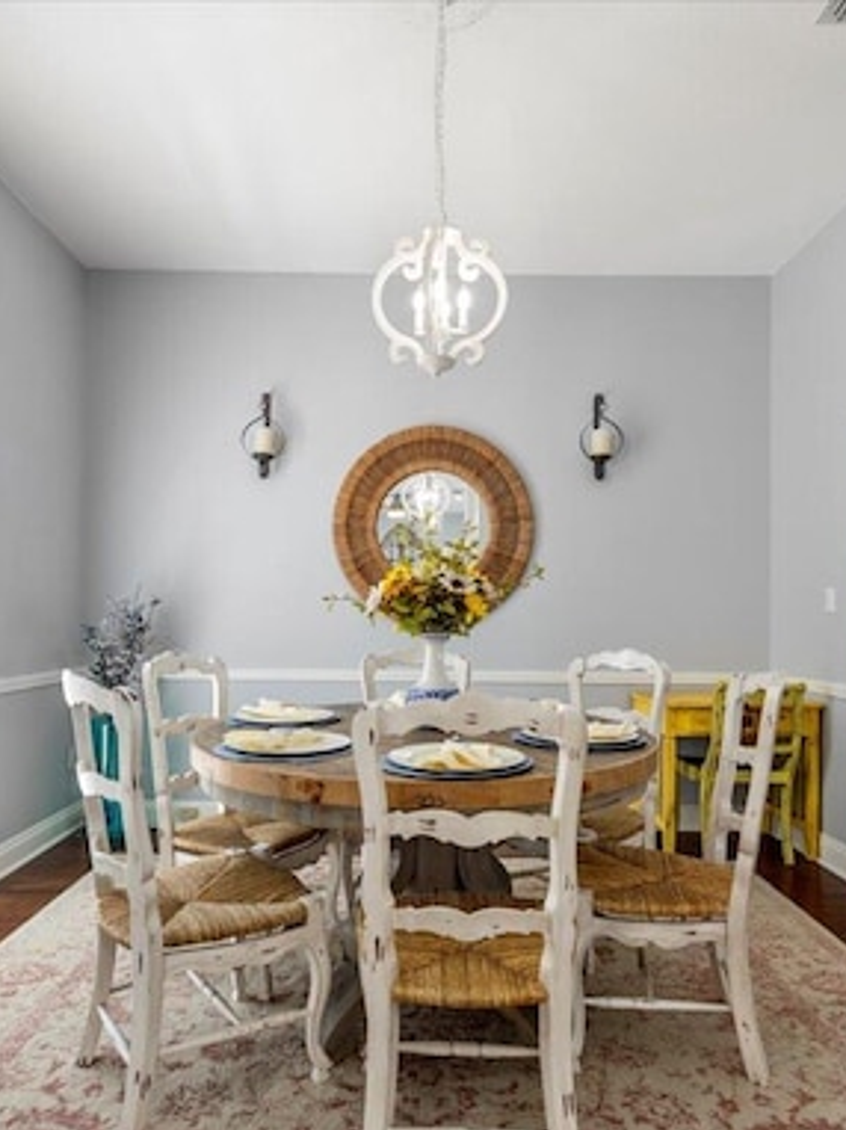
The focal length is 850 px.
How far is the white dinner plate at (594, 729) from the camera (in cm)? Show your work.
Edges: (513, 735), (647, 735)
Physical size: about 35.3 cm
Size in pixels = 647 - 513 = 134 px
Depth = focal length * physical size / size in pixels = 850 * 35.3 / 134 = 223.9 cm
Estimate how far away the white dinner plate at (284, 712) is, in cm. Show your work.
Edges: (231, 717), (339, 717)
Physical size: about 32.7 cm
Size in pixels = 339 - 231 = 108 px
Depth = focal length * physical size / size in pixels = 850 * 32.7 / 108 = 257.4 cm
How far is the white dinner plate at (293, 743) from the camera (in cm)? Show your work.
Edges: (220, 743), (351, 743)
Physical size: about 32.4 cm
Size in pixels = 351 - 220 = 131 px
Depth = focal length * physical size / size in pixels = 850 * 32.4 / 131 = 210.2 cm
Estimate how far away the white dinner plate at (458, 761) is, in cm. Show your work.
Edges: (383, 760), (532, 761)
Physical size: about 33.1 cm
Size in pixels = sqrt((532 - 383)^2 + (761 - 760)^2) = 149 px
Depth = focal length * physical size / size in pixels = 850 * 33.1 / 149 = 188.8 cm
